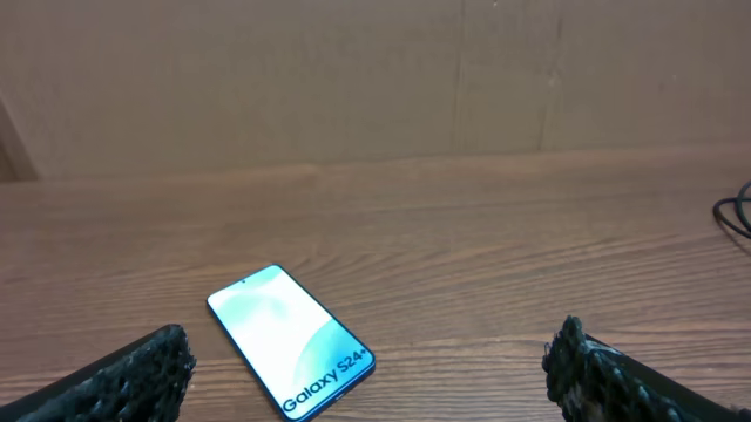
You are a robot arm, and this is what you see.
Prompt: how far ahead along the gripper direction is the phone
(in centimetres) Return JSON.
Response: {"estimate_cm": 13.4}

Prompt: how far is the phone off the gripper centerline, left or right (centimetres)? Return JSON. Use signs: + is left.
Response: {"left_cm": 5.0}

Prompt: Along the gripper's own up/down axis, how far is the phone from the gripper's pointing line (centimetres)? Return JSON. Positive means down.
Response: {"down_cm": 15.1}

